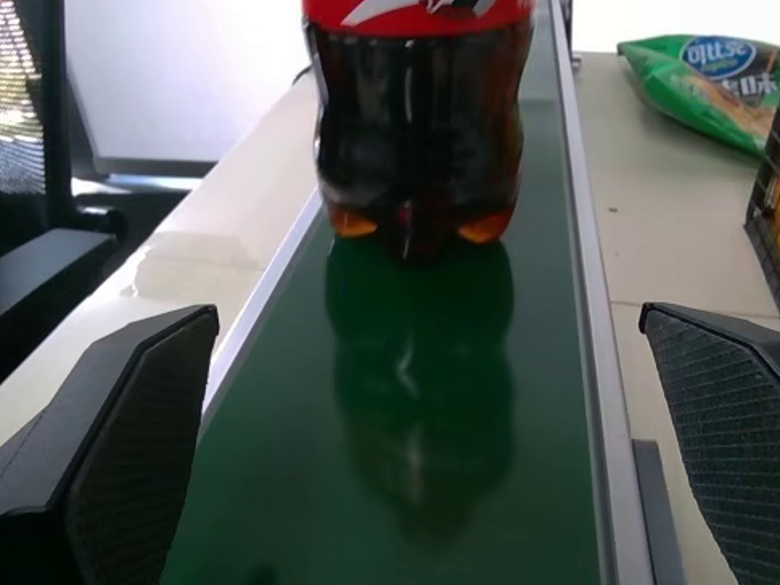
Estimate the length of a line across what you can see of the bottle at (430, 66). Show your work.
Physical span ~ 5.6 cm
Opposite edges: (314, 66), (523, 66)
Span in pixels = 523 - 314 = 209 px
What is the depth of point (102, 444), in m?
0.062
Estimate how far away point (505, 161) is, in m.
0.179
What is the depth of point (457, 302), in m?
0.171
